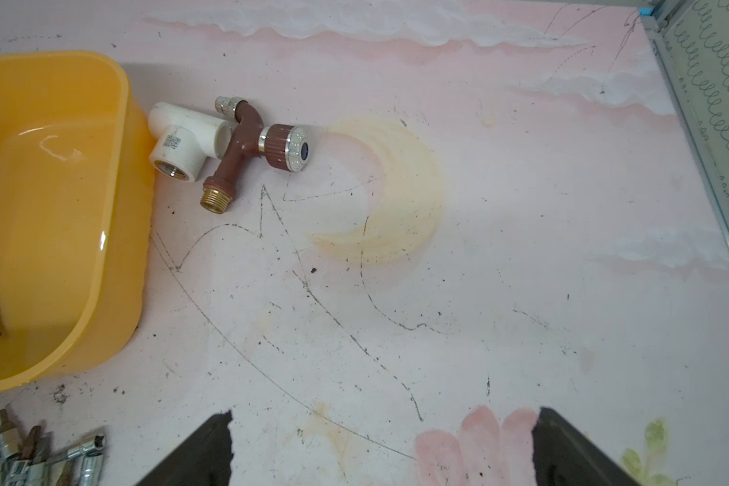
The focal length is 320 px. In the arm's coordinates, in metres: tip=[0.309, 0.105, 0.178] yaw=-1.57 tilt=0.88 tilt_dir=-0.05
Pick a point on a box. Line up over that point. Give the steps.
Box: pixel (124, 243)
Going straight down, the gripper lands at: (369, 410)
Gap right in the picture ~ -0.179 m
Gap up in the picture ~ 0.102 m
Picture right, in the arm's axes = (cos(yaw), sin(yaw)) = (cos(-1.57), sin(-1.57)) = (0.001, -1.000)
Picture up, in the arm's axes = (-sin(yaw), cos(yaw)) = (1.000, 0.001)
Move = gap right * picture right + gap up * picture up = -0.179 * (0.001, -1.000) + 0.102 * (1.000, 0.001) = (0.102, 0.179) m
New position = tip + move = (0.309, 0.105) + (0.102, 0.179) = (0.411, 0.284) m
Distance to move = sqrt(0.102**2 + 0.179**2) = 0.206 m
Lined up already (within 0.02 m)? 0.206 >= 0.02, so no
